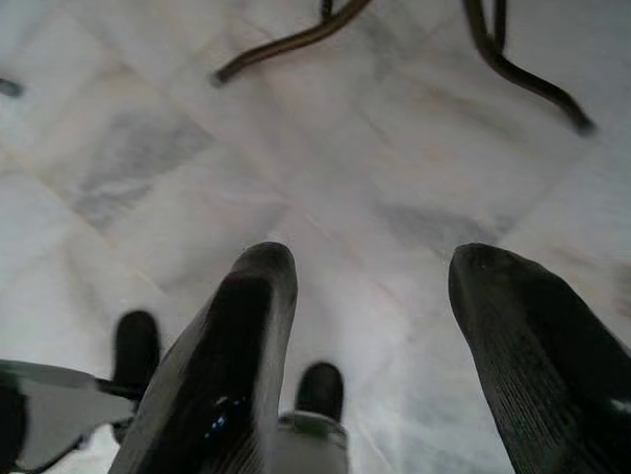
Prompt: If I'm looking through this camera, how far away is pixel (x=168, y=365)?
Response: 67 mm

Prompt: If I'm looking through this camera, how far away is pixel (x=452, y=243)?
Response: 655 mm

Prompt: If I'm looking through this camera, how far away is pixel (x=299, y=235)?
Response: 668 mm

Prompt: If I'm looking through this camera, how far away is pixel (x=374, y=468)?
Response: 602 mm

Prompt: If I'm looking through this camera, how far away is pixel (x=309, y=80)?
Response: 754 mm

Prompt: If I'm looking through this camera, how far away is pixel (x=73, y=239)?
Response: 687 mm

